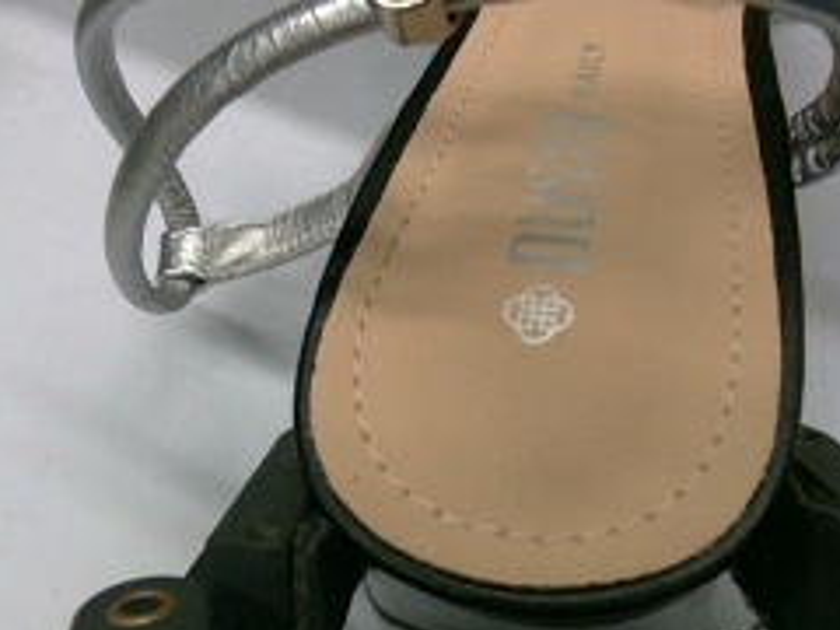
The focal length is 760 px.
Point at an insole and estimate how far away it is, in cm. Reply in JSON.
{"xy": [547, 355], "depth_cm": 7.5}
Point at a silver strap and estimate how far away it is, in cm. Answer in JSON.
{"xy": [218, 253], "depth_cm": 13.0}
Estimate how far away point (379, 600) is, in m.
0.113
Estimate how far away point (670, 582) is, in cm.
6.4
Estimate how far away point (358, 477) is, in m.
0.070
